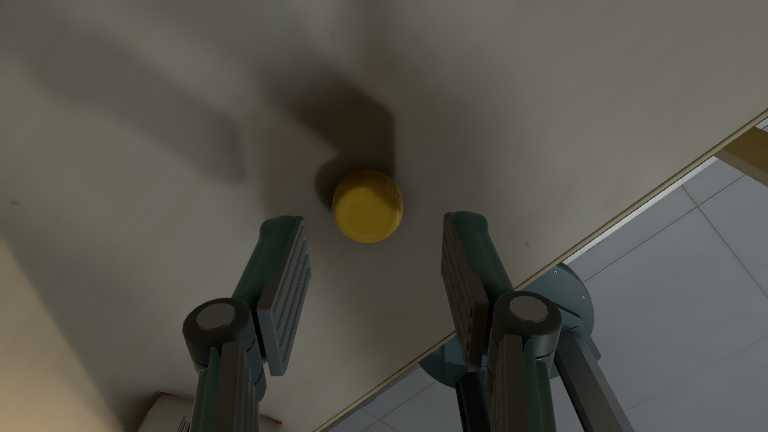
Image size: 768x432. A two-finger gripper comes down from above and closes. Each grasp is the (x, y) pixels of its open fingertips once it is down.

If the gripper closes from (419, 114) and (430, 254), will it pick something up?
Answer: No

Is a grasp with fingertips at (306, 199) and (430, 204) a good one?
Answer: Yes

